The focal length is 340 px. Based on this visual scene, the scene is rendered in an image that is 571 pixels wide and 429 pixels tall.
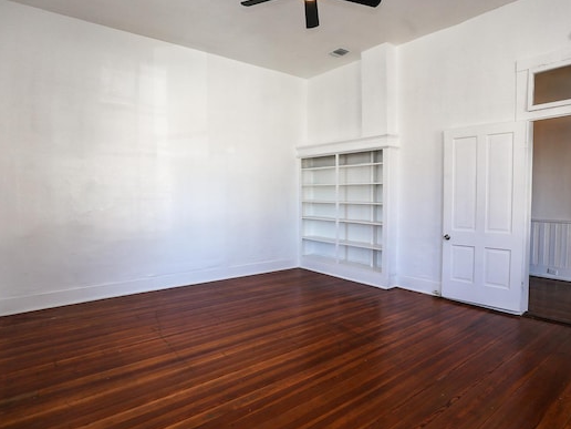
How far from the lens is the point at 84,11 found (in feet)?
14.0

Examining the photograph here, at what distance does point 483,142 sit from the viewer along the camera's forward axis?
158 inches

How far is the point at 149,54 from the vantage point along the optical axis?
16.2ft

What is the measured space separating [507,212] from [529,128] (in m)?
0.99

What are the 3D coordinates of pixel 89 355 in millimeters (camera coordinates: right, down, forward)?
(-1713, 1231, 3117)

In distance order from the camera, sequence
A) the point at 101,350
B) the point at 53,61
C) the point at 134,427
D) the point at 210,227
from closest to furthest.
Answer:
the point at 134,427 < the point at 101,350 < the point at 53,61 < the point at 210,227

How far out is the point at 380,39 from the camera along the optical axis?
15.8 ft

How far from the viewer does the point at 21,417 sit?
2.26 metres

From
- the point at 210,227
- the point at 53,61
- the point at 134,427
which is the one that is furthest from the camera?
the point at 210,227

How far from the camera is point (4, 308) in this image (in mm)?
4132

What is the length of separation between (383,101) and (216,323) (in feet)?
12.8

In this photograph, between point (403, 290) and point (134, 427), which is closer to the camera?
point (134, 427)

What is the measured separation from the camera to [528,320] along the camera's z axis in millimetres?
3591

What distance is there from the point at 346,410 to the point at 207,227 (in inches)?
154

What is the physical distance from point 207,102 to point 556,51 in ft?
15.2

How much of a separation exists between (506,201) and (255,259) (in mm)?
3994

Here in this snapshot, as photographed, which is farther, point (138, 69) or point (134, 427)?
point (138, 69)

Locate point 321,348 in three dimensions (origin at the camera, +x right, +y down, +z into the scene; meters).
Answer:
(0.33, 1.21, 3.07)

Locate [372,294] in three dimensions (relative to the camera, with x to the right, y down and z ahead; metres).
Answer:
(1.24, 1.13, 4.74)

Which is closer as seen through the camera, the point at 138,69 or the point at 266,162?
the point at 138,69

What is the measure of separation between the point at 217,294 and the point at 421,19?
4.59 meters

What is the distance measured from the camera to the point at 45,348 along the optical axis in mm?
3266

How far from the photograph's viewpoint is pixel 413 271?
491 centimetres
